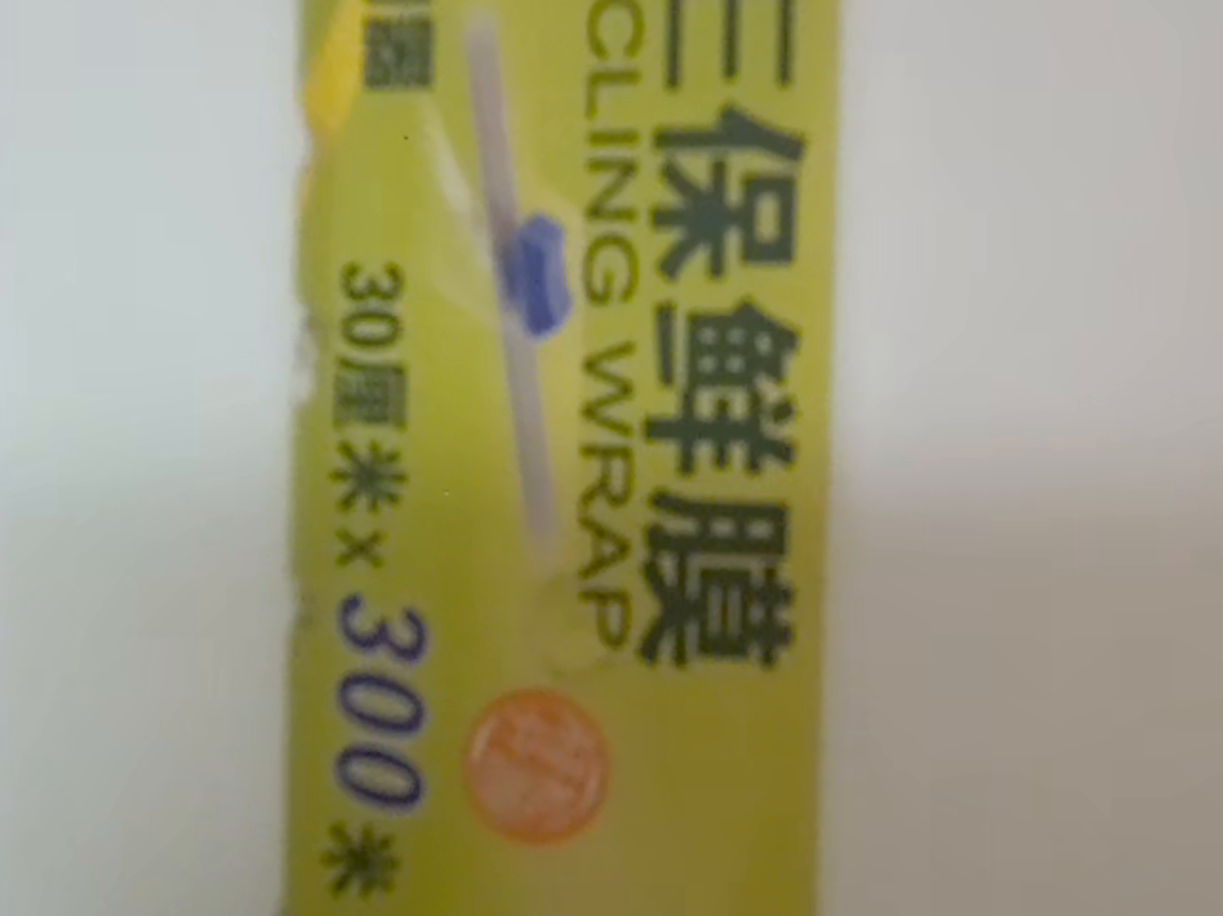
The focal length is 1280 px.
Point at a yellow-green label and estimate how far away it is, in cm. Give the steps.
Location: (562, 458)
Edges: (294, 493), (823, 505)
Size in the image = sqrt((823 - 294)^2 + (505 - 493)^2) = 529 px
Physical size: about 2.7 cm
Depth = focal length * physical size / size in the image = 1280 * 2.7 / 529 = 6.5 cm
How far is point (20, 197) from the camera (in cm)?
6.8
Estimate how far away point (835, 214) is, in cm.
6.2
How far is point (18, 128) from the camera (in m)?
0.07
